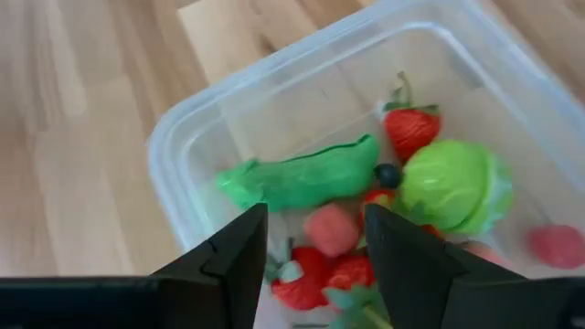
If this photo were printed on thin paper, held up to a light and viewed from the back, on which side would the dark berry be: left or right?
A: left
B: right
A
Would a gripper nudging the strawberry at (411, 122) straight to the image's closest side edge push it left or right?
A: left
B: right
B
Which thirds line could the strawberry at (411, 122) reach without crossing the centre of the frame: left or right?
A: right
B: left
A
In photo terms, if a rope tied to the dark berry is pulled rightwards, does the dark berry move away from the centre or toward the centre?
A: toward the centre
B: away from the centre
B
